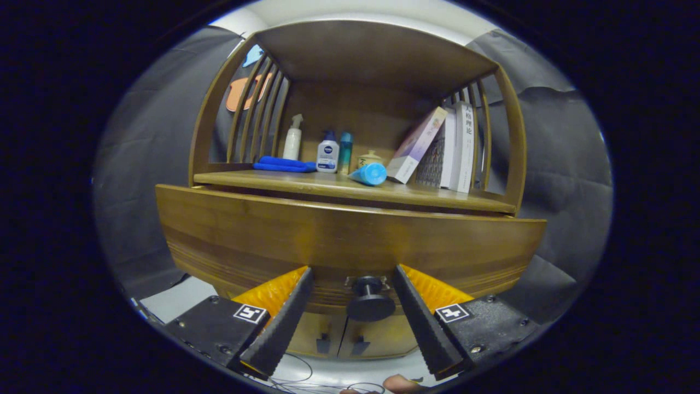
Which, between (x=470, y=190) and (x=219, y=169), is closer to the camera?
(x=219, y=169)

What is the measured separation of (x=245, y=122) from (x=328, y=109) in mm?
284

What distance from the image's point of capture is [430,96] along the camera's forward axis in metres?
0.474

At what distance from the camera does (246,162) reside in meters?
0.353

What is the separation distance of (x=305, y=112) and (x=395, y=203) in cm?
50.7

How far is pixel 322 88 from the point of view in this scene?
0.478m

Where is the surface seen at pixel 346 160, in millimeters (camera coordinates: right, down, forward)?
(-24, -131, 511)

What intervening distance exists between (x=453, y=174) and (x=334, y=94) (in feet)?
1.518

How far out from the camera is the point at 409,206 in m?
0.180

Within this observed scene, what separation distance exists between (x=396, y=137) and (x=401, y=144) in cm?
3.3

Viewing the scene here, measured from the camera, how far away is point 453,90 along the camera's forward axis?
37.3 centimetres

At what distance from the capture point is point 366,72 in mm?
391

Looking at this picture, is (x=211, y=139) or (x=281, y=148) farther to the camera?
(x=211, y=139)

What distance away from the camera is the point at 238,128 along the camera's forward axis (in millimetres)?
280

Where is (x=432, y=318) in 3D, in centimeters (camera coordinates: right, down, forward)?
(4.0, 7.0, 6.2)

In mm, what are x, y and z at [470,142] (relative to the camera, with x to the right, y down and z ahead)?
(271, -153, 325)

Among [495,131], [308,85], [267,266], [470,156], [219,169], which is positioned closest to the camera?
[267,266]

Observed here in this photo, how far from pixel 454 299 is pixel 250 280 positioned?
186mm

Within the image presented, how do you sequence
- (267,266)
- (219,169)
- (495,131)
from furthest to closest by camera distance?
(495,131)
(219,169)
(267,266)

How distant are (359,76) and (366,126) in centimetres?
20.4

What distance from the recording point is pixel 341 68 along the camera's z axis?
0.376 meters

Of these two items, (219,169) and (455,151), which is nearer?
(219,169)

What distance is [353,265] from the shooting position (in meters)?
0.142
